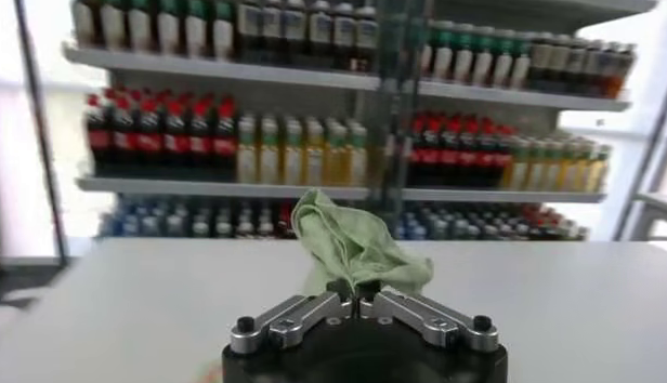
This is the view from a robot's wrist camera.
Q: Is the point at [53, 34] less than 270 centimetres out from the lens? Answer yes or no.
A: yes
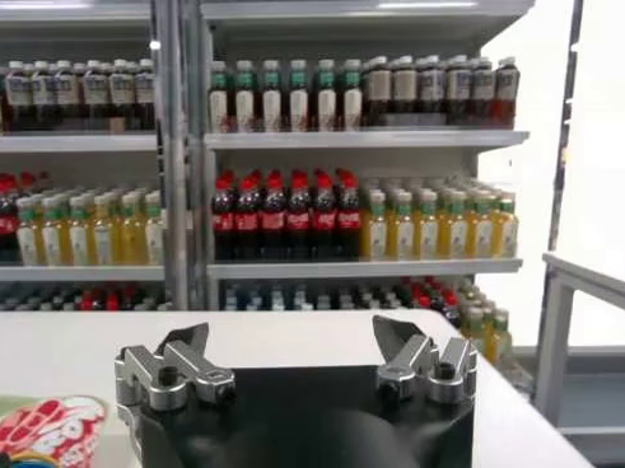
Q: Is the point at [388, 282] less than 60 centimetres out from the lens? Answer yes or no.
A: no
